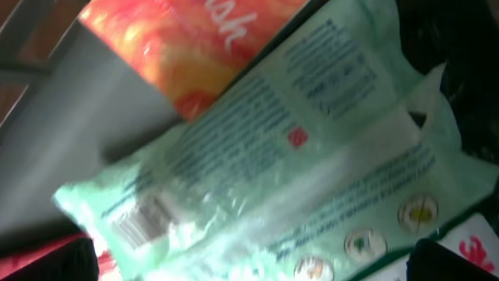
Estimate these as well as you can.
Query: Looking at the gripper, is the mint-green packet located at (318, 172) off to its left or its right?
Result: The mint-green packet located at (318, 172)? right.
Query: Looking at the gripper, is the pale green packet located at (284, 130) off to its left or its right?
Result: The pale green packet located at (284, 130)? right.
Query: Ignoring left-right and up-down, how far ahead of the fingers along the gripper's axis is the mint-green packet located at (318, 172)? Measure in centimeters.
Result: Around 2.4 cm to go.
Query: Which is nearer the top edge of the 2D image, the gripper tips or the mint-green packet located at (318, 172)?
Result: The mint-green packet located at (318, 172) is nearer the top of the 2D image than the gripper tips.
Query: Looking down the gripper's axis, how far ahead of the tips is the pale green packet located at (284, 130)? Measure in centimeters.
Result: 3.0 cm along the approach axis.
